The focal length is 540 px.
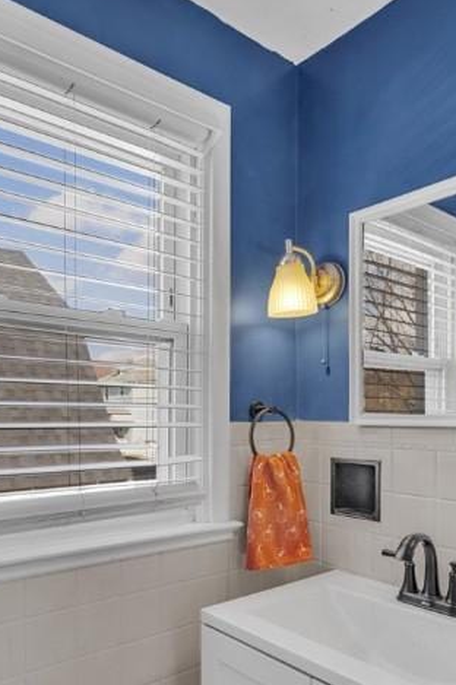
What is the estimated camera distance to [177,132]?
5.03ft

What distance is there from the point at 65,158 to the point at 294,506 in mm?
1100

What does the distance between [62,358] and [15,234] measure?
0.96 ft

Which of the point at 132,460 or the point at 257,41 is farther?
the point at 257,41

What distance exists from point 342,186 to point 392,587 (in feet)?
3.84

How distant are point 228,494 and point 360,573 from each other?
1.47 feet

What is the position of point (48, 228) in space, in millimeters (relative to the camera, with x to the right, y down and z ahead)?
(-412, -255, 1266)

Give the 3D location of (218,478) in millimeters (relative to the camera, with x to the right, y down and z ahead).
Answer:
(-28, 386, 1499)

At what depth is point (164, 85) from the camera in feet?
4.97

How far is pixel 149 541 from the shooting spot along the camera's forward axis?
4.23 feet

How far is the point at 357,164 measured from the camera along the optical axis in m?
1.71

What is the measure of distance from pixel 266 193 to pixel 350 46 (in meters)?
0.48

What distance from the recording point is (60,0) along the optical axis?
53.3 inches

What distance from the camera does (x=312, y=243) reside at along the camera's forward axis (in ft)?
5.93

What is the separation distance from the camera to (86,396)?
131 cm

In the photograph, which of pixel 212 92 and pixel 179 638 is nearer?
pixel 179 638

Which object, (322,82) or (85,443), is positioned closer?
(85,443)

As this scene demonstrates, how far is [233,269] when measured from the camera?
1642 millimetres

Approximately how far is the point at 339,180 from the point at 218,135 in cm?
41

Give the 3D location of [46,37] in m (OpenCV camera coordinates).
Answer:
(-0.41, -0.67, 1.30)

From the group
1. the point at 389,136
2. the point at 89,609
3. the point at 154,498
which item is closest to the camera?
the point at 89,609

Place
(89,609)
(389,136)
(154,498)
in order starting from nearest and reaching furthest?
(89,609) < (154,498) < (389,136)

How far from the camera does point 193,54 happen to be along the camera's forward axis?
162 cm
